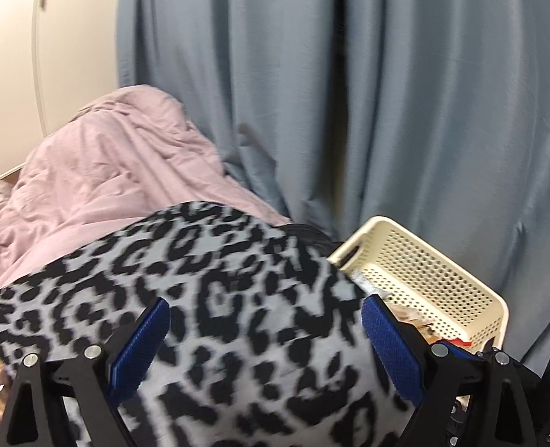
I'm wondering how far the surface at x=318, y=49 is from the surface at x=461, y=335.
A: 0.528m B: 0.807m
A
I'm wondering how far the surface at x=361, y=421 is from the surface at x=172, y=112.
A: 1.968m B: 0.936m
B
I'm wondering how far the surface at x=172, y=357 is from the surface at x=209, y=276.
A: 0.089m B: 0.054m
A
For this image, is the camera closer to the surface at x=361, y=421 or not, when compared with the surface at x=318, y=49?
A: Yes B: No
A
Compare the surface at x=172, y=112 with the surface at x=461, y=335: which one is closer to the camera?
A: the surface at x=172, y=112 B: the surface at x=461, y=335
B
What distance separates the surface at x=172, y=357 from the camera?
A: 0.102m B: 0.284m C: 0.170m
C
